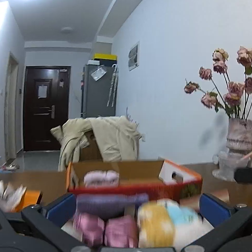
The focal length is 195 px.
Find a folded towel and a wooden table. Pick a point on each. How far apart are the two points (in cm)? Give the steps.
Folded towel: pixel (102, 177), depth ≈ 55.8 cm
Wooden table: pixel (243, 196), depth ≈ 53.3 cm
Gap across the image ≈ 44.1 cm
Depth gap = 55.8 − 53.3 = 2.5 cm
Total distance = √(gap across the image² + depth gap²) = √(44.1² + 2.5²) = 44.2 cm
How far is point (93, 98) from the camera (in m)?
3.116
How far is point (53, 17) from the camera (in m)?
2.738
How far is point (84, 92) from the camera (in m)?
3.056
